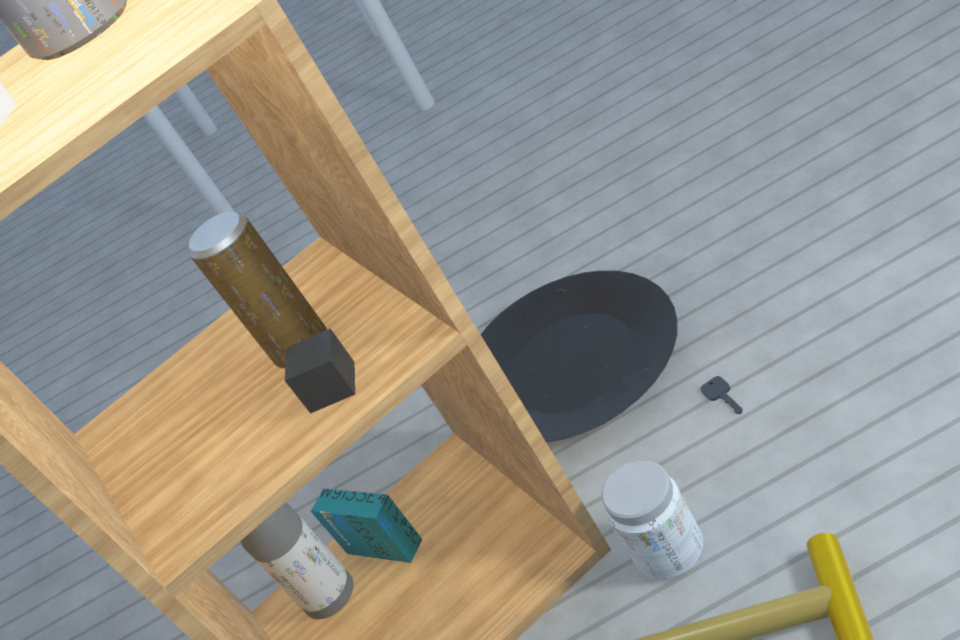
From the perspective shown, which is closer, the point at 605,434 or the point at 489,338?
the point at 605,434

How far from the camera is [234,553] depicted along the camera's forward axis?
1.279 metres

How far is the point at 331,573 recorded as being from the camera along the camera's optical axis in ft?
3.651

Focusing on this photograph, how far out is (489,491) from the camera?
115.7 cm

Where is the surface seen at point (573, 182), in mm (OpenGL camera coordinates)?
(126, 186, -1520)

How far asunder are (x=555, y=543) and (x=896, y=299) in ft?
1.375

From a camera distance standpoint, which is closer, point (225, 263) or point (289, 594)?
point (225, 263)

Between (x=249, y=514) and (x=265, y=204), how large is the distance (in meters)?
1.109

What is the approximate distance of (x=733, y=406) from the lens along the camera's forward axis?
1111 mm

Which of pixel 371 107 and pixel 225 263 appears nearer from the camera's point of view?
pixel 225 263

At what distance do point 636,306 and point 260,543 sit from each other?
49.1 centimetres

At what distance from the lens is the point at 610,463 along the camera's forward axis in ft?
3.713

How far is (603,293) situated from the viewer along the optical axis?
130.7 centimetres

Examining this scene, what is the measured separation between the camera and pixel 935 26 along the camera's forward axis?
1.420 meters

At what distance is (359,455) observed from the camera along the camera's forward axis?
1.307 meters

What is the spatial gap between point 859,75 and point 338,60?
107.7 centimetres

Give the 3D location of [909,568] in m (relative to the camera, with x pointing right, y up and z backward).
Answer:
(0.348, -0.202, -0.913)
